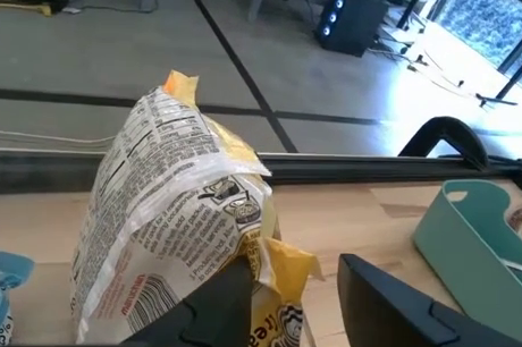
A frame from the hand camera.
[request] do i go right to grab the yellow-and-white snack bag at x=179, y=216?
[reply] No
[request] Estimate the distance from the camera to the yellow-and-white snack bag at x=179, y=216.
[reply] 3.9 inches
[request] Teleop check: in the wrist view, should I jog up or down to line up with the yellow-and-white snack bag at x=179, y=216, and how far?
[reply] 0.8 inches up
